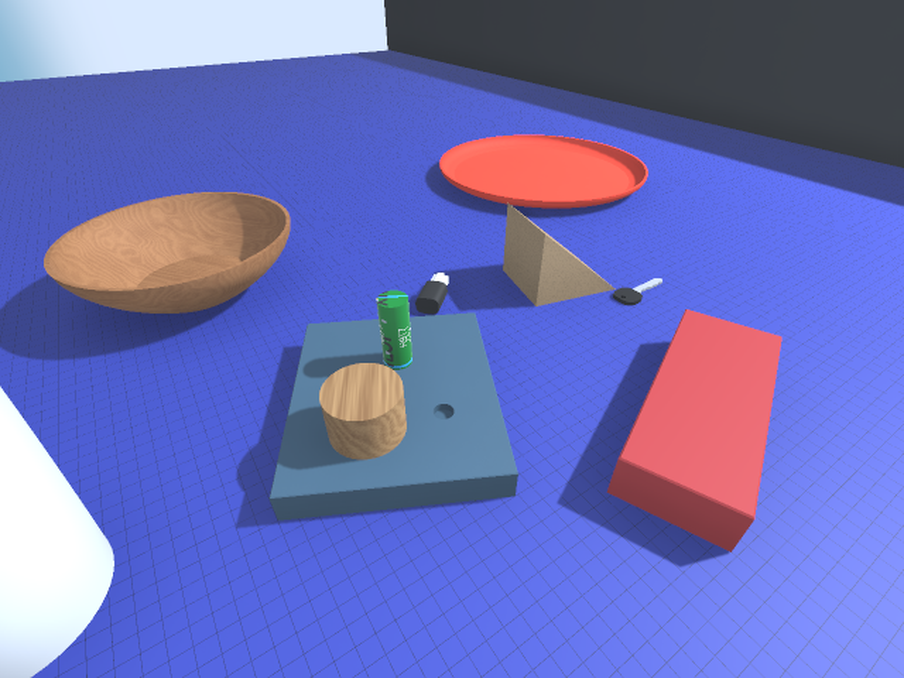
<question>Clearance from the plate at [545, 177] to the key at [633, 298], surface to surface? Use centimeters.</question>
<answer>Around 13.3 cm.</answer>
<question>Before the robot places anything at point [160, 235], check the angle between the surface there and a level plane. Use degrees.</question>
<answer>Around 45 degrees.</answer>
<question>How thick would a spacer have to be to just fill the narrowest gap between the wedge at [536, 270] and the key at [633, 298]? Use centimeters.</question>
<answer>Around 0.4 cm.</answer>
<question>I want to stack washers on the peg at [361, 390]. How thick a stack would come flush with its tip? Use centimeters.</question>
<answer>Around 2.7 cm.</answer>
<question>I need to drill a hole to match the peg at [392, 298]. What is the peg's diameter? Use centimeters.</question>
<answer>Around 1.7 cm.</answer>
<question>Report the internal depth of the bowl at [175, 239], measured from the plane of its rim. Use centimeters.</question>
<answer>Around 4.1 cm.</answer>
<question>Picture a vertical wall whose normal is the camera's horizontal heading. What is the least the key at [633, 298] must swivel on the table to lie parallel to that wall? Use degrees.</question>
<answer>Around 35 degrees.</answer>
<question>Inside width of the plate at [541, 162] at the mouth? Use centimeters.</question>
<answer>Around 24.2 cm.</answer>
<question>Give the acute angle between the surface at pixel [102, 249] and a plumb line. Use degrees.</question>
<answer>Around 39 degrees.</answer>
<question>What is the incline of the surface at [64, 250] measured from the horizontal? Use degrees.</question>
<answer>Around 71 degrees.</answer>
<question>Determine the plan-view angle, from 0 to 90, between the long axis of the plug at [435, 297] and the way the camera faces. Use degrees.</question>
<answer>Around 14 degrees.</answer>
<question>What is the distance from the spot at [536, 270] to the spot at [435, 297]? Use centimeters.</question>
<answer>Around 7.6 cm.</answer>
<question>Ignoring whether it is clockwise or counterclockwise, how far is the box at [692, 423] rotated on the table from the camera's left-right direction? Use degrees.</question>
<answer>Around 57 degrees.</answer>
